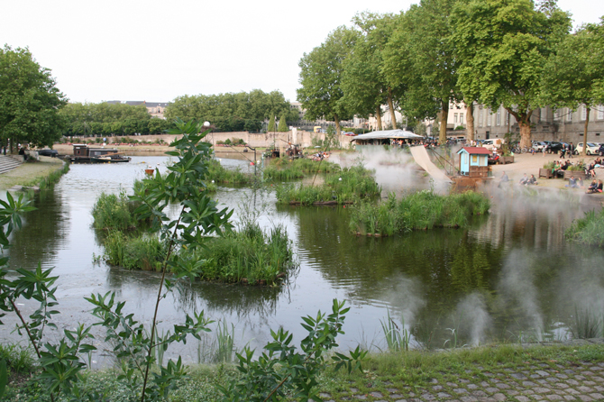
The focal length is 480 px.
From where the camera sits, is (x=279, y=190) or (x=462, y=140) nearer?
(x=279, y=190)

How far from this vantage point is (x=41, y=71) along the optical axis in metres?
39.9

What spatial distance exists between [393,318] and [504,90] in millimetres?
31123

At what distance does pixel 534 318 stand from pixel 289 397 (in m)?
5.09

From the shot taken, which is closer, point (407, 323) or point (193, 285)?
point (407, 323)

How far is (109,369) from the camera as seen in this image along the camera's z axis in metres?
4.96

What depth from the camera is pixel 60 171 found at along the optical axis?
113 feet

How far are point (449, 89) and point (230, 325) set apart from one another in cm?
3498

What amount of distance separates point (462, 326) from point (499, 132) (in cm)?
5482

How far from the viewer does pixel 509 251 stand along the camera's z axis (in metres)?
12.3

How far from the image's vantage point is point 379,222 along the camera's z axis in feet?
47.0

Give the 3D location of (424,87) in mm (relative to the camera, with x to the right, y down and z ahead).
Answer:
(10235, -9479, 40250)

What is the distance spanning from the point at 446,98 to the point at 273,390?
39702 mm

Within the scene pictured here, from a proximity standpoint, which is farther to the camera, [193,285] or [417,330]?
[193,285]

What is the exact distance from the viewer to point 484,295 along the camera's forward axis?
900 cm

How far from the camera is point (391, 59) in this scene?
41250mm

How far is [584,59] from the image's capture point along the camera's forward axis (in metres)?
28.0

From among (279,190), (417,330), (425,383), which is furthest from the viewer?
(279,190)

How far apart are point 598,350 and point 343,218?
12.1 m

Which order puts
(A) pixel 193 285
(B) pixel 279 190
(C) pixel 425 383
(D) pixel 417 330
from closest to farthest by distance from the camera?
(C) pixel 425 383, (D) pixel 417 330, (A) pixel 193 285, (B) pixel 279 190

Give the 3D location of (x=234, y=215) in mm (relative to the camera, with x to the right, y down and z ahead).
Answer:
(-2305, 510, 16484)

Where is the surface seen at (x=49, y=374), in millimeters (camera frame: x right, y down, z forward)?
(-1370, 940, 2604)

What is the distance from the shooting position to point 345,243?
1339cm
